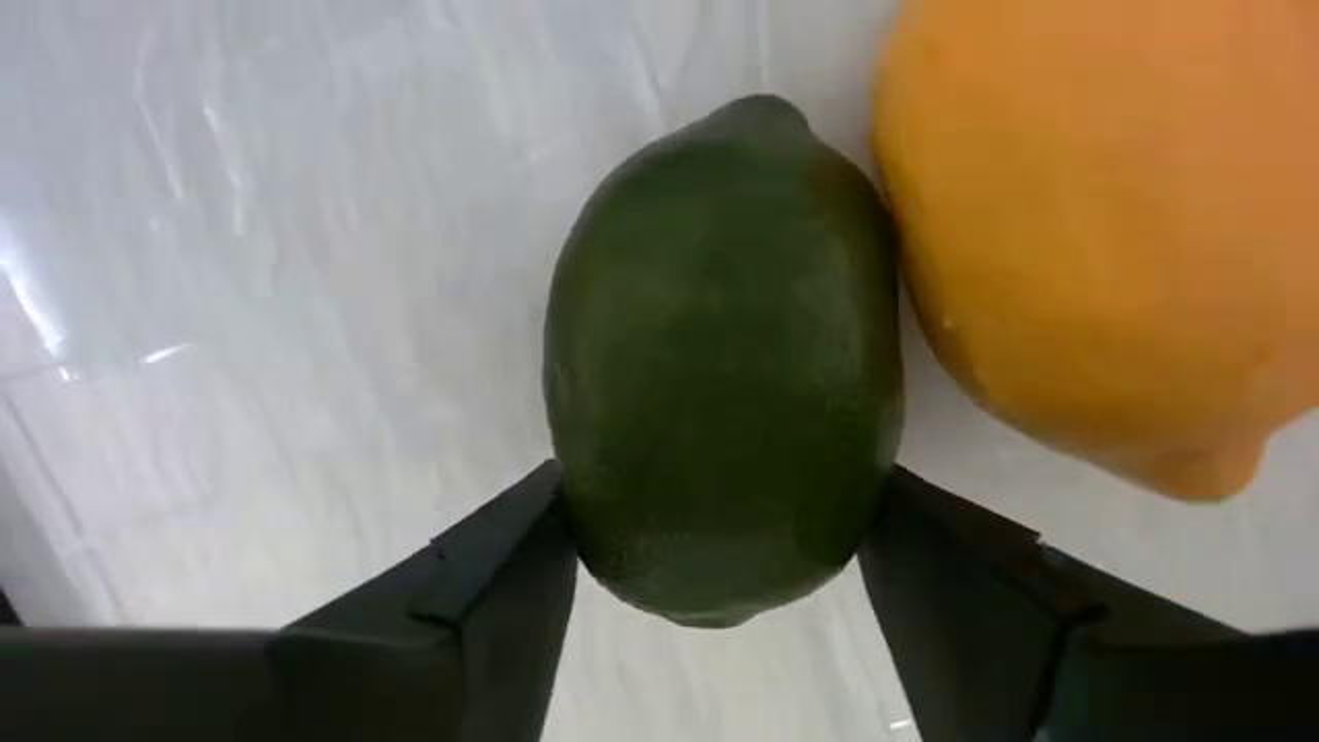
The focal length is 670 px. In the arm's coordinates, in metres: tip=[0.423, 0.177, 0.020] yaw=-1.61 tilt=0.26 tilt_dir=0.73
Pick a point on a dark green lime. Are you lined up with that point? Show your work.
Dark green lime: at (720, 353)
Going straight down, the gripper lands at: (726, 493)
Error right in the picture ~ 0.001 m
Error up in the picture ~ 0.026 m
Picture right, in the arm's axes = (cos(yaw), sin(yaw)) = (cos(-1.61), sin(-1.61)) = (-0.039, -0.999)
Picture up, in the arm's axes = (-sin(yaw), cos(yaw)) = (0.999, -0.039)
Move = error right * picture right + error up * picture up = 0.001 * (-0.039, -0.999) + 0.026 * (0.999, -0.039) = (0.026, -0.002) m
New position = tip + move = (0.423, 0.177) + (0.026, -0.002) = (0.449, 0.175) m
Distance to move = sqrt(0.026**2 + (-0.002)**2) = 0.026 m
Lined up (within 0.02 m)? 0.026 >= 0.02, so no
